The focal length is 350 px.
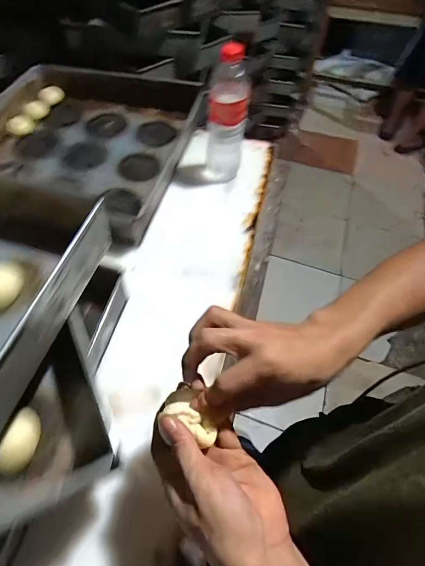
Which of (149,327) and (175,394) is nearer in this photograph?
(175,394)

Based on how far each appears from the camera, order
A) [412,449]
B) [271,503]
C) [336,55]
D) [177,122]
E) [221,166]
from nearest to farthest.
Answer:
[271,503]
[412,449]
[221,166]
[177,122]
[336,55]

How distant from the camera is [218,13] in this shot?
111.1 cm

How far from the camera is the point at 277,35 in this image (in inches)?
65.47

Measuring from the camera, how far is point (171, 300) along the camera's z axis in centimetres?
59.7

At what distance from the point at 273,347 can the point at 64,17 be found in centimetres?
121.5

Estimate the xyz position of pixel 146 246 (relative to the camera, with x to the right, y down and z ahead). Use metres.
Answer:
(-0.112, -0.063, 0.585)

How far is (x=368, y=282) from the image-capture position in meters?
0.38

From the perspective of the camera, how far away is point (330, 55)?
2311 mm

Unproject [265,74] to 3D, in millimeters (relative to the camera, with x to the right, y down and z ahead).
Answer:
(240, -962, 1620)

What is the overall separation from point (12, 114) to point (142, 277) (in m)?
0.50

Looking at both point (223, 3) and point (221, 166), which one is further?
point (223, 3)

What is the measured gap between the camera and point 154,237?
1.962ft

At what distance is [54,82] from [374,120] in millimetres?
2117

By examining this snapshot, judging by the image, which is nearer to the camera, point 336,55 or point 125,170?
point 125,170

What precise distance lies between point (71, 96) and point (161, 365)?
28.32 inches

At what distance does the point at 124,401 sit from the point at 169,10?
0.97 metres

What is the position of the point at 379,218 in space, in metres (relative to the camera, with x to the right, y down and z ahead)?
(0.877, -0.351, 1.968)

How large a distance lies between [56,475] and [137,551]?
0.414 ft

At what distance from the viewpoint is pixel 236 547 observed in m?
0.24

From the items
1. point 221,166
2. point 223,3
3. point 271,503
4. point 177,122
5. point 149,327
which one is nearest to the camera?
point 271,503

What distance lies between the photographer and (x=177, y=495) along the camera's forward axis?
10.64 inches

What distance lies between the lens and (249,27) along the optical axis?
4.718 feet
